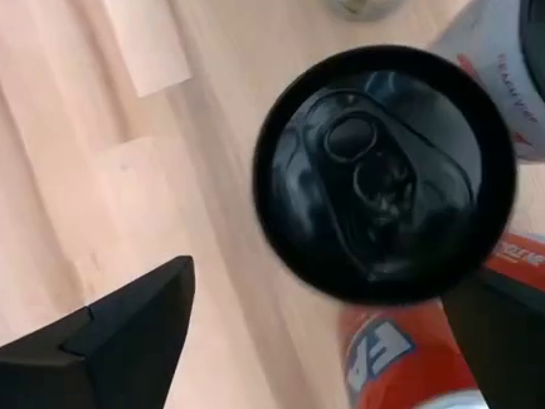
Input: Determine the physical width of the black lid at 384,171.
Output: 51 millimetres
